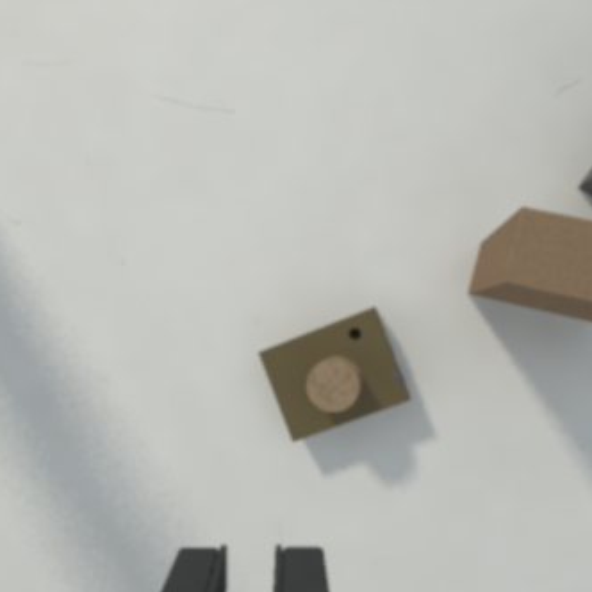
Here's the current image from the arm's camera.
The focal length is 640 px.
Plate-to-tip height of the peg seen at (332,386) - 2.1 cm
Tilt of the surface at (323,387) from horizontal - 0°
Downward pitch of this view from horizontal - 81°
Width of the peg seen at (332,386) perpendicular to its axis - 2.4 cm
